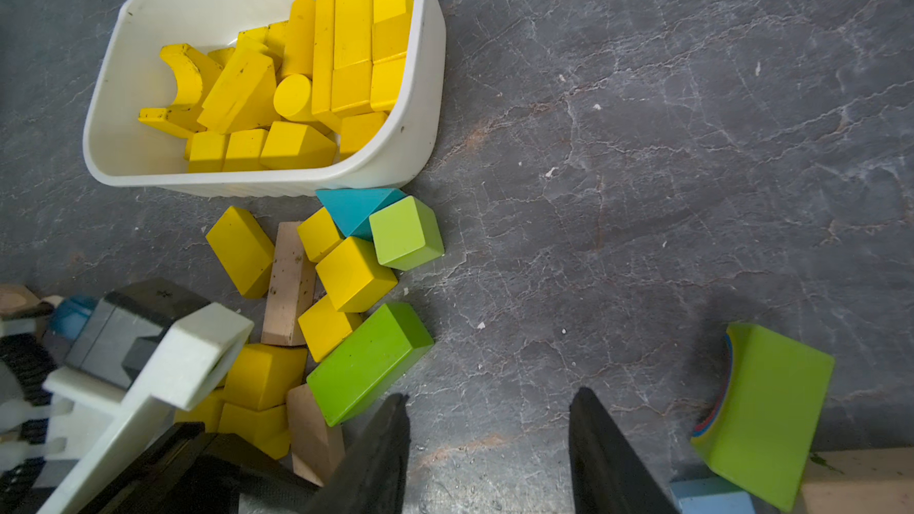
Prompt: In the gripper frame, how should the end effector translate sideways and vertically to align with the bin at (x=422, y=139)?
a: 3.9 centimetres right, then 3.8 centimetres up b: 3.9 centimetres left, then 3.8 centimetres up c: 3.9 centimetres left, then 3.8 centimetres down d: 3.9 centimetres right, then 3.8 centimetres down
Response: b

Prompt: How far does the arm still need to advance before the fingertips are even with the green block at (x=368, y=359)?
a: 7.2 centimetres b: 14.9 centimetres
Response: a

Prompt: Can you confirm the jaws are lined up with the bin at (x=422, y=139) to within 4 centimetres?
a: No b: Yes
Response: a

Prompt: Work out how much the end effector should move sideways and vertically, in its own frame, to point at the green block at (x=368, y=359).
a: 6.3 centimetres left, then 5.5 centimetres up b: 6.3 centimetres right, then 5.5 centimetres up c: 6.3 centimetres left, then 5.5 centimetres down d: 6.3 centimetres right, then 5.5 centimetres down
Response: c

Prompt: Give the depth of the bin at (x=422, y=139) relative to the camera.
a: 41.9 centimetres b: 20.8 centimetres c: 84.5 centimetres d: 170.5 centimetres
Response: b

